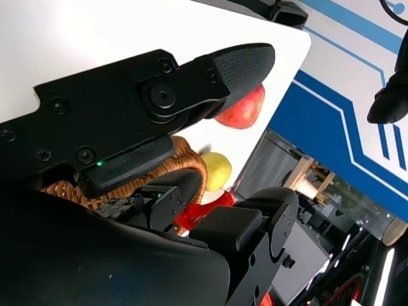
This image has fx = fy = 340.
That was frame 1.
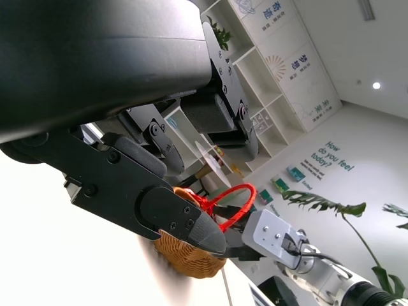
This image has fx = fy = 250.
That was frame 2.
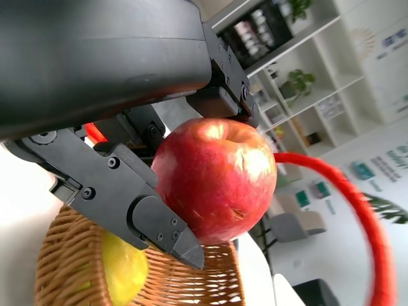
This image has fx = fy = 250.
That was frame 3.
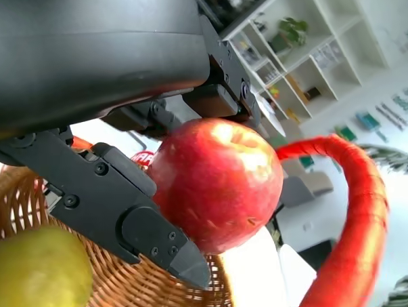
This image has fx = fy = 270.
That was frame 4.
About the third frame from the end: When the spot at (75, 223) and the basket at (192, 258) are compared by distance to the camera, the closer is the spot at (75, 223).
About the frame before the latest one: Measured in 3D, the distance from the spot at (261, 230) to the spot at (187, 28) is 3.44 meters.
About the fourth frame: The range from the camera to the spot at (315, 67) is 3.27 meters.
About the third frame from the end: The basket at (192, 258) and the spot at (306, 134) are 3.77 meters apart.
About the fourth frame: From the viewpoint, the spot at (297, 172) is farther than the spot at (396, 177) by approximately 0.63 meters.
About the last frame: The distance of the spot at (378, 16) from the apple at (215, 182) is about 3.59 meters.
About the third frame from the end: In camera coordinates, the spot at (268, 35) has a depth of 3.19 meters.
